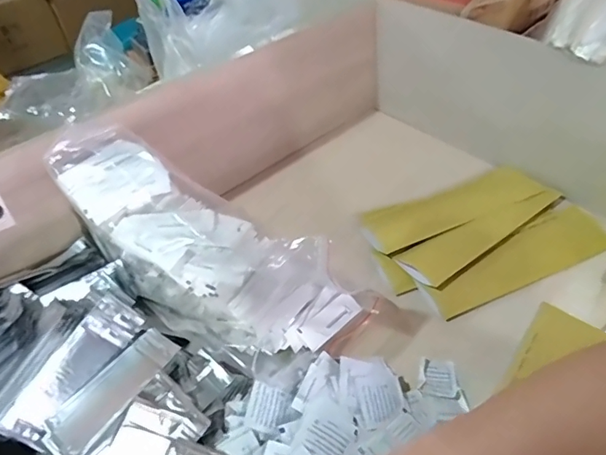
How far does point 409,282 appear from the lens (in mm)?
597

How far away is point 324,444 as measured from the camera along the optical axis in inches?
16.76

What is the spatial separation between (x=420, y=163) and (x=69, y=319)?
0.631 metres

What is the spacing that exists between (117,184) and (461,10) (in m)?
0.557

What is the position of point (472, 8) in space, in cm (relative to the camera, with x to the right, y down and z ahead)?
(24.7, -31.9, 67.9)

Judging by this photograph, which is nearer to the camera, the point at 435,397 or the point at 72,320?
the point at 72,320

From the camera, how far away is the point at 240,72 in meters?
0.707

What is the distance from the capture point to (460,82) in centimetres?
72.4

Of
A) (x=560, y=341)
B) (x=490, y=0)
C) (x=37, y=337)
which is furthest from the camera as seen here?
(x=490, y=0)

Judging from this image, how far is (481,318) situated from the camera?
559 mm

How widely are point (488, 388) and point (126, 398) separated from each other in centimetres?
36.0

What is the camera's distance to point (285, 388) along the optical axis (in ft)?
1.524

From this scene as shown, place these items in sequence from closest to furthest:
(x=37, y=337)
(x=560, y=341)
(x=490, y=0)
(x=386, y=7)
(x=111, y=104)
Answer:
1. (x=37, y=337)
2. (x=560, y=341)
3. (x=490, y=0)
4. (x=386, y=7)
5. (x=111, y=104)

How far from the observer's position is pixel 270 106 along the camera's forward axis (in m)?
0.746

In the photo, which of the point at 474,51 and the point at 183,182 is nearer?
the point at 183,182

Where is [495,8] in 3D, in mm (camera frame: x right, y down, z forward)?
(268, -304, 645)

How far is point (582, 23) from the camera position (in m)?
0.577

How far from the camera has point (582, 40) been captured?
0.578 metres

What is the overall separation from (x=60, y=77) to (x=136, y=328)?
73.7 centimetres

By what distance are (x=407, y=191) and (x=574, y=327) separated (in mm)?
452

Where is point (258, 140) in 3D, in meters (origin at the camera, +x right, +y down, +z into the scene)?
(-0.075, -0.147, 0.784)

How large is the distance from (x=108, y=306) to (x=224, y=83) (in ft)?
1.332

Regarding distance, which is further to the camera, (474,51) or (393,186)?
(393,186)
